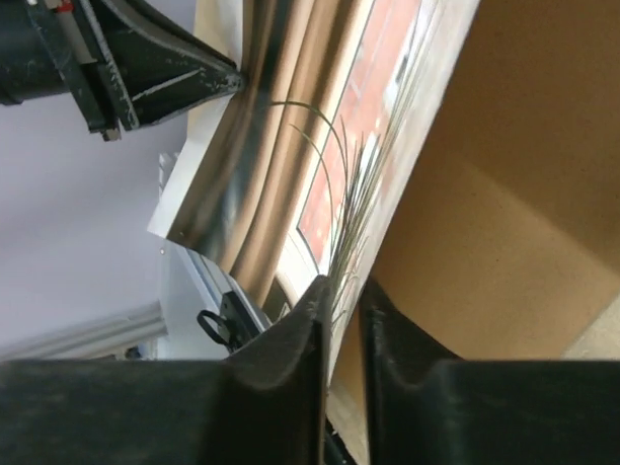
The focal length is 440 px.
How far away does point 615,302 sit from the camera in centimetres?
14.6

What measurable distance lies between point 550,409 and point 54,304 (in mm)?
682

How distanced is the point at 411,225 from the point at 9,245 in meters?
0.480

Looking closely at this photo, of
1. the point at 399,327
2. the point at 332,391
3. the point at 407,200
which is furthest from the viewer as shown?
the point at 332,391

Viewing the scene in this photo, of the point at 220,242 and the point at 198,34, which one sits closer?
the point at 220,242

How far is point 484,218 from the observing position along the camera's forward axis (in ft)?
0.610

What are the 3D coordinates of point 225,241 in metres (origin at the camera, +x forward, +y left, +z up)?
(0.362, 0.067, -0.007)

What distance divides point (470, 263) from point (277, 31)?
0.637 feet

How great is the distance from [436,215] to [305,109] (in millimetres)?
117

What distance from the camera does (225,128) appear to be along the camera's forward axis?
35.1 cm

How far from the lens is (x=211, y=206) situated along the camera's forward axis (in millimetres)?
370

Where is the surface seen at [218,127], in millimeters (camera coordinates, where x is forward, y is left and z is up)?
(354, 71, 83)

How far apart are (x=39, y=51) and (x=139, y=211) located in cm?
34.2

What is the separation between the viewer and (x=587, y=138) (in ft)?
0.470

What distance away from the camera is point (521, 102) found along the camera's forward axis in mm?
161

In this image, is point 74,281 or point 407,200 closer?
point 407,200

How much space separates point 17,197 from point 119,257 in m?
0.156

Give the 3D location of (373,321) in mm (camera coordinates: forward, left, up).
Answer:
(99, -14, -20)

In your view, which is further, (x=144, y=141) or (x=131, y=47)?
(x=144, y=141)

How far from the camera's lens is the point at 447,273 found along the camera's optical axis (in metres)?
0.211

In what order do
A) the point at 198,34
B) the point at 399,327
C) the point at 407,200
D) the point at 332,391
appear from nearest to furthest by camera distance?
1. the point at 399,327
2. the point at 407,200
3. the point at 332,391
4. the point at 198,34

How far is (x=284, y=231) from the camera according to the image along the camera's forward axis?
1.042 feet

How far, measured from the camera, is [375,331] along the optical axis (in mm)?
93
